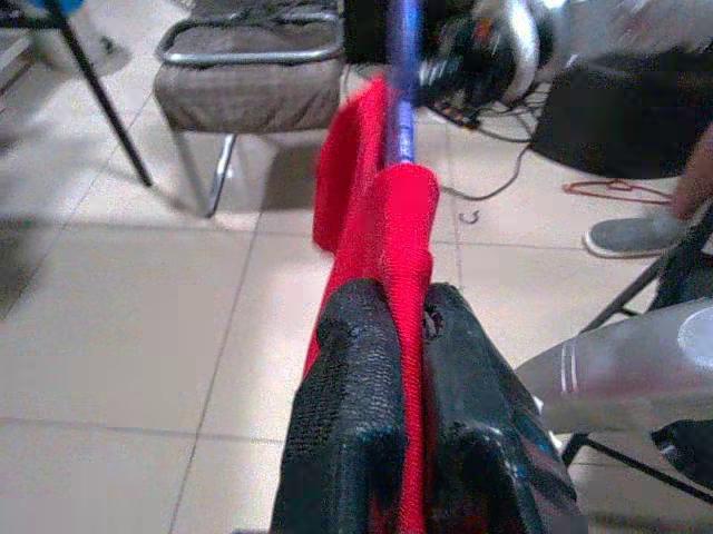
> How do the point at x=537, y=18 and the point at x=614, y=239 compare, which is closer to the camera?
Measured from the camera, the closer of the point at x=537, y=18 and the point at x=614, y=239 is the point at x=537, y=18.
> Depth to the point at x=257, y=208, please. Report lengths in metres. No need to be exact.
The camera sees the point at x=257, y=208 at a depth of 1.28 metres.
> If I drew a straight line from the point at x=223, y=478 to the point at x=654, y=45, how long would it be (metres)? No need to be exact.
The actual distance between the point at x=223, y=478 and the point at x=654, y=45 is close to 0.90 metres.
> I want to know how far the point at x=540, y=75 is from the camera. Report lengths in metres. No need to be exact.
The point at x=540, y=75 has a depth from the camera of 0.31 metres.
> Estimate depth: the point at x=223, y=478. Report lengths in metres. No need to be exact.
The distance between the camera and the point at x=223, y=478 comes out to 0.86 metres.
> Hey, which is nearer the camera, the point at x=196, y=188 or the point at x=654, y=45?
Of the point at x=196, y=188 and the point at x=654, y=45, nearest the camera position is the point at x=654, y=45.
